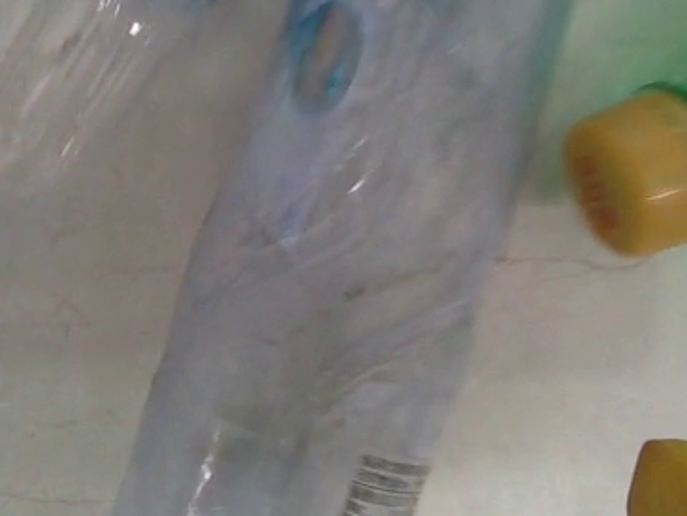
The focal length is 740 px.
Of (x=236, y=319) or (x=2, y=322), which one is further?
(x=2, y=322)

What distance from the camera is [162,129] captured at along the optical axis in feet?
0.562

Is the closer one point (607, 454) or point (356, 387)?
point (356, 387)

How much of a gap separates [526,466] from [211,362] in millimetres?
88

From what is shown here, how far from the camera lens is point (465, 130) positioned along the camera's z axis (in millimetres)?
132

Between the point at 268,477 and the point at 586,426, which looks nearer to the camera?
the point at 268,477

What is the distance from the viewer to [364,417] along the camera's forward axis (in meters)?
0.121

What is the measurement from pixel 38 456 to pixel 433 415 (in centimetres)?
9.3

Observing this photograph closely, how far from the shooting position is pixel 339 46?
5.09 inches

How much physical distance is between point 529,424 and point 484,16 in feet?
0.310

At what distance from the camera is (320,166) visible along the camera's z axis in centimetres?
12.6

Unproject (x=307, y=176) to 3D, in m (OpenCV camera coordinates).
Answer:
(-0.006, -0.014, 0.126)

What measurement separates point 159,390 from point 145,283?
0.044 metres

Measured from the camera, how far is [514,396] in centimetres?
17.7

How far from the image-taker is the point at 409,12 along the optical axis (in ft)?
0.425

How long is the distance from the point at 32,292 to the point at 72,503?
0.159ft

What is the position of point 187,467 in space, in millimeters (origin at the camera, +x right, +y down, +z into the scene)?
(-26, 34, 123)

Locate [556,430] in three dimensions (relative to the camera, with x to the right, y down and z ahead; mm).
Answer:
(49, 39, 178)

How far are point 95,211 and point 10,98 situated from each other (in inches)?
2.08

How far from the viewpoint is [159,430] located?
127mm

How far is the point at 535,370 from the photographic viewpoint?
7.00 inches
